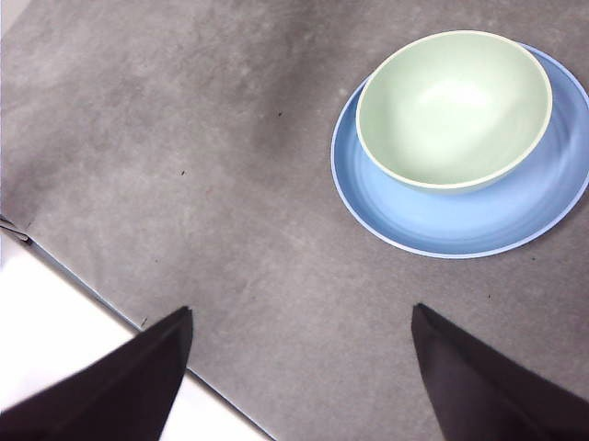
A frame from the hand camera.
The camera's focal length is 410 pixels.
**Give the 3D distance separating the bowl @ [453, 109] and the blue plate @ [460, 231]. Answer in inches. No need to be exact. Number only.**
4

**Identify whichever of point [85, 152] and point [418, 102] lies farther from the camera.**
point [85, 152]

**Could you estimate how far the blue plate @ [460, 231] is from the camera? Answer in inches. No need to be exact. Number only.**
13

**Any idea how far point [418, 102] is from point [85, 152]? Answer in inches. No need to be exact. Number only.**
16

